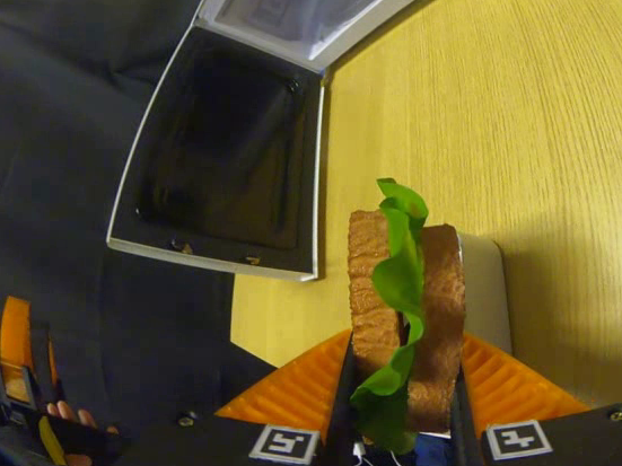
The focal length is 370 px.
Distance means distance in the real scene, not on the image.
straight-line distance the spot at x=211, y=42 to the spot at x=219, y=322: 104.8 cm
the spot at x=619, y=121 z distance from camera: 15.2 cm
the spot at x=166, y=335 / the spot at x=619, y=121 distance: 127.5 cm
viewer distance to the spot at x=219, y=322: 122.8 cm
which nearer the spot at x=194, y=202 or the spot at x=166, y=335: the spot at x=194, y=202
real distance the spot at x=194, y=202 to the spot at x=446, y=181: 24.6 cm
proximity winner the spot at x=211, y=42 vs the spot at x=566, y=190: the spot at x=566, y=190
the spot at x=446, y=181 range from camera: 27.9 cm
